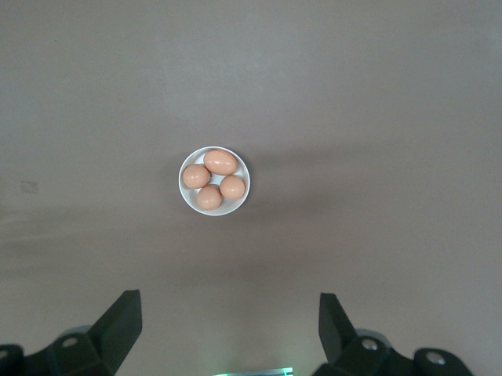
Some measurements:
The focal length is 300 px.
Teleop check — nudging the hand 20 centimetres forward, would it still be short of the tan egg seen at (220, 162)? Yes.
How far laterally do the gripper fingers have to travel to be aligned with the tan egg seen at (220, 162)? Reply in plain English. I need to move sideways to line up with the tan egg seen at (220, 162), and the move is 3.9 centimetres left.
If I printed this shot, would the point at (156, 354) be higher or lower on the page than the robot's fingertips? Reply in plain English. In the shot, the point at (156, 354) appears lower than the robot's fingertips.
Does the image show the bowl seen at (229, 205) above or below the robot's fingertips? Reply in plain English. In the image, the bowl seen at (229, 205) is above the robot's fingertips.
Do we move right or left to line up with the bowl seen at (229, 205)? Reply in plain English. Measured against the claw, the bowl seen at (229, 205) lies left.
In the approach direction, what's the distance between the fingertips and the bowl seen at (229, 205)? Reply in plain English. In the gripper's forward direction, the gap from the tips to the bowl seen at (229, 205) measures 36.5 centimetres.
